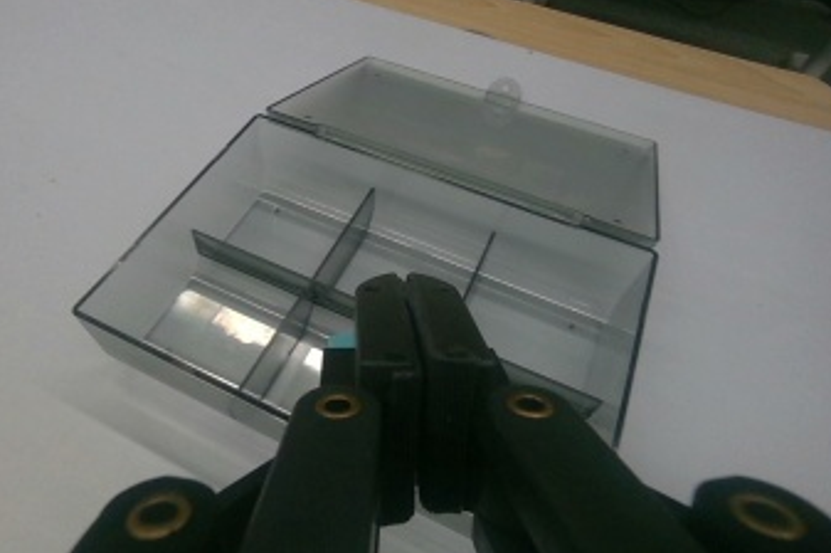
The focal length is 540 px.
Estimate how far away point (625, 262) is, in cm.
21.7
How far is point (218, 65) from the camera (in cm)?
34.7
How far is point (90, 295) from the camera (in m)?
0.19
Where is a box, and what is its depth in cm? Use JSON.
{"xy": [400, 174], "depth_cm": 24.0}
